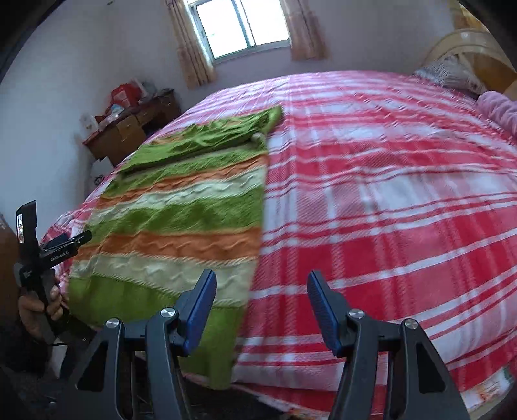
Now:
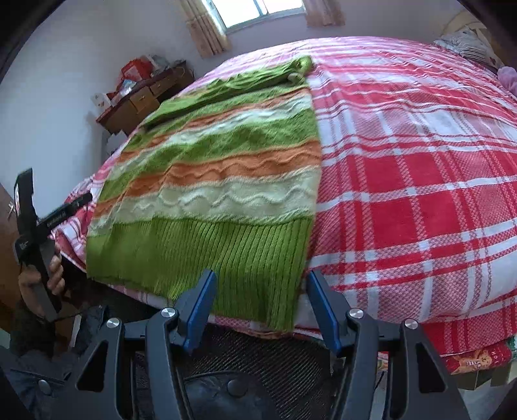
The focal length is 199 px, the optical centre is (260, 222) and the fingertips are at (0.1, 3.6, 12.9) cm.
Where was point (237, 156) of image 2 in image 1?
[192, 235]
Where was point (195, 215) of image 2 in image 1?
[157, 287]
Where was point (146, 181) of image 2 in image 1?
[119, 240]
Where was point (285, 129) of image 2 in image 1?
[234, 209]
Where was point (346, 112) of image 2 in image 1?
[293, 192]
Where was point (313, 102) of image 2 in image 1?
[267, 174]
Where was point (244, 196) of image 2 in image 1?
[193, 278]
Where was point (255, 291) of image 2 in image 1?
[200, 357]
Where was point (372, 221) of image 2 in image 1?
[295, 311]
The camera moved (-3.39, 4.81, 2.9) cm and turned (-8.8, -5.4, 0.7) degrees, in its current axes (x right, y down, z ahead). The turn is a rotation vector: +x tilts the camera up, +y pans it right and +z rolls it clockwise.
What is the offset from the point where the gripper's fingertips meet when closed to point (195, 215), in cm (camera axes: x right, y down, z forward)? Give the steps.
Match in image 1: (157, 287)
Lens distortion: too large to triangulate
Estimated depth ≈ 17.9 cm
Right of the camera ≈ -6.0 cm
Down from the camera ≈ -0.6 cm
Offset = (right, down, depth) - fingertips = (-6.0, -0.6, 17.9) - (0.1, 3.6, 12.9) = (-6.1, -4.2, 5.0) cm
Is that point where the fingertips would close? no
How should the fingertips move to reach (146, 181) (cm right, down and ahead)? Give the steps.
Match in image 1: (119, 240)
Lens distortion: too large to triangulate
Estimated depth ≈ 23.9 cm
Right of the camera ≈ -15.8 cm
Down from the camera ≈ -5.6 cm
Offset = (right, down, depth) - fingertips = (-15.8, -5.6, 23.9) - (0.1, 3.6, 12.9) = (-15.9, -9.2, 11.0) cm
Is that point where the fingertips would close? no
